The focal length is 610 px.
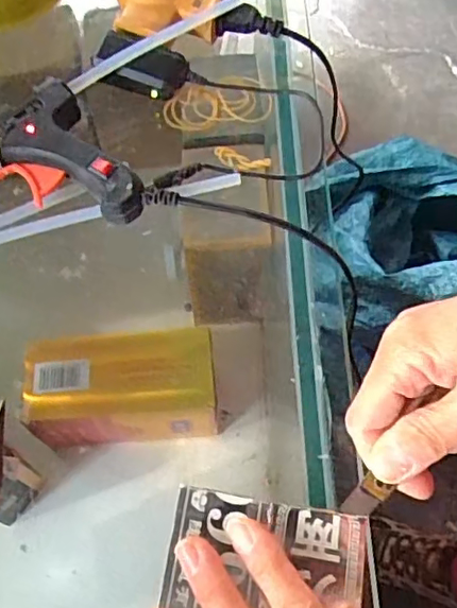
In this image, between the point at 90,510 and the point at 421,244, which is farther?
the point at 421,244

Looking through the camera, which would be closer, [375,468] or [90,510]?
[375,468]

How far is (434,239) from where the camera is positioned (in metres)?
1.183

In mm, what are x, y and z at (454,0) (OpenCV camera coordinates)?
(575, -777, 1597)

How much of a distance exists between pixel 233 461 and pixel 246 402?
0.175 ft

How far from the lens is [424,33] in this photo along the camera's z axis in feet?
5.161

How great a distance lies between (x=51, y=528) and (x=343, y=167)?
87.5 centimetres

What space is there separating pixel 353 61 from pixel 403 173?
51.9 cm

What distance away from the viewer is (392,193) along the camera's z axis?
1.124 meters

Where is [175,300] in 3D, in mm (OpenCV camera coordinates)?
(-51, -3, 591)

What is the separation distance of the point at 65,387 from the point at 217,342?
0.522 ft

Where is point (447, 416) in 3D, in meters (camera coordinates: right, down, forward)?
(0.087, 0.045, 0.250)

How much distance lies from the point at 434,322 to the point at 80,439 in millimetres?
332

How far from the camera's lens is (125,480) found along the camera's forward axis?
0.505 m

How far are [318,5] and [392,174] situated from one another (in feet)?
2.114

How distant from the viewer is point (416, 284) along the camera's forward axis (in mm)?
886

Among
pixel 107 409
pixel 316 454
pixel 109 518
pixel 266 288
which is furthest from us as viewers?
pixel 266 288

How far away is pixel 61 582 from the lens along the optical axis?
469mm

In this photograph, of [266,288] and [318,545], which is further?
[266,288]

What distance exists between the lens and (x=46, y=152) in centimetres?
33.1

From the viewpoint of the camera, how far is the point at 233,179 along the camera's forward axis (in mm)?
349

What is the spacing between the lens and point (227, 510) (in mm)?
271

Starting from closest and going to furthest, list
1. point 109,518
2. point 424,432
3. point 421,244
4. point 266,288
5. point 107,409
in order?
point 424,432 → point 107,409 → point 109,518 → point 266,288 → point 421,244
